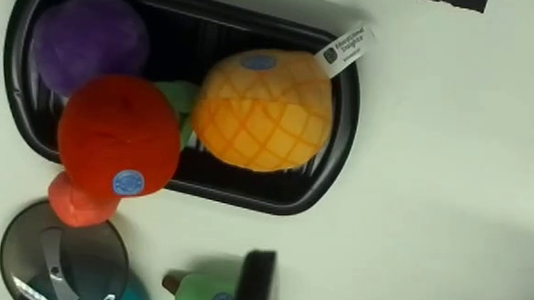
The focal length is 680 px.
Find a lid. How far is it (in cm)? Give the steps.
Position in the image: (50, 249)
Opposite edges: (1, 245), (125, 290)
Size in the image = sqrt((125 - 1)^2 + (290 - 245)^2) = 132 px
Physical size: about 11.0 cm
Depth = focal length * physical size / size in the image = 680 * 11.0 / 132 = 56.7 cm
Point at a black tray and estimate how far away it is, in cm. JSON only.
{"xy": [201, 28], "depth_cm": 49.4}
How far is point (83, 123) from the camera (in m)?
0.416
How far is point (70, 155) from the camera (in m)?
0.426
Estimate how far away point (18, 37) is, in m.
0.476
